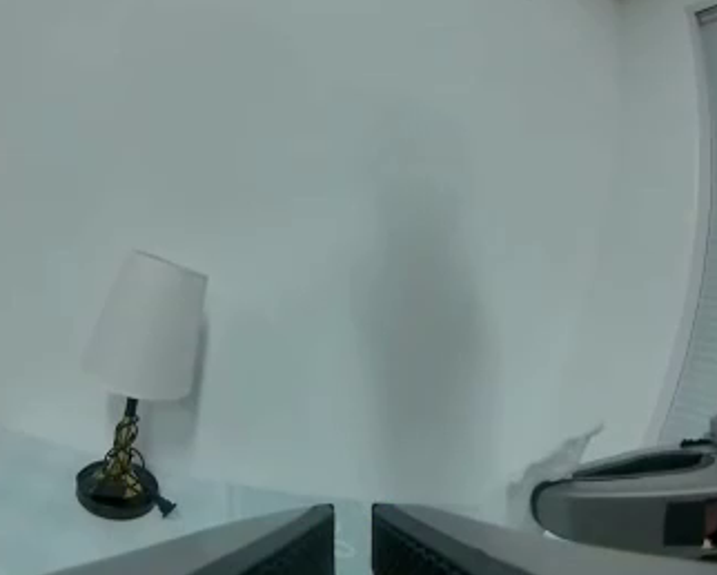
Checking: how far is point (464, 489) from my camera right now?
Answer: About 71.6 cm.
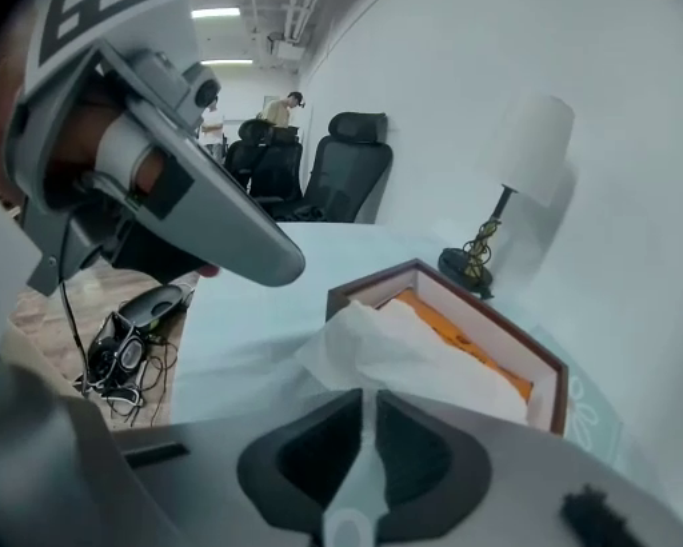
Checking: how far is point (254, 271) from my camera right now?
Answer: About 8.9 cm.
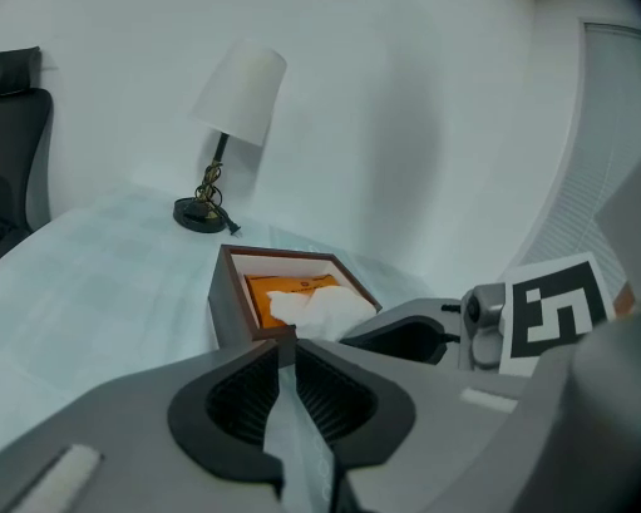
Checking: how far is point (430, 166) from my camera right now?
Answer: About 58.2 cm.
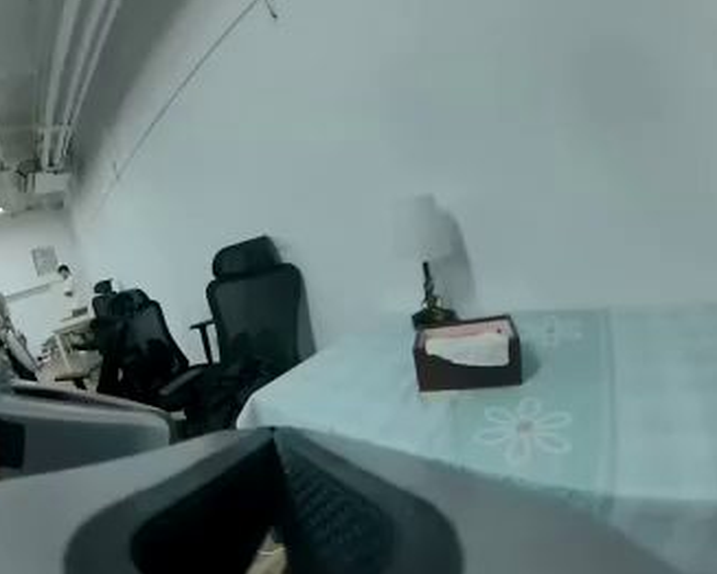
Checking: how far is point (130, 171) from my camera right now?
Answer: About 217.5 cm.
